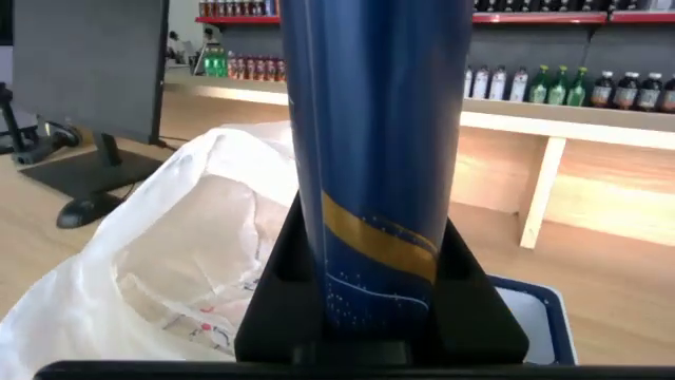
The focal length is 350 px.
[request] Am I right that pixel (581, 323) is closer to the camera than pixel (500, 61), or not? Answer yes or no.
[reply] Yes
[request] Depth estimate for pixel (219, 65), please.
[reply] 247 cm
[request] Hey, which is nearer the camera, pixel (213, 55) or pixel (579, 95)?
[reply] Pixel (579, 95)
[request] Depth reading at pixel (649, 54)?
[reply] 164 cm
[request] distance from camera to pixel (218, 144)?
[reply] 37 cm
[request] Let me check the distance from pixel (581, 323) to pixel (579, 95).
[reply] 178 cm
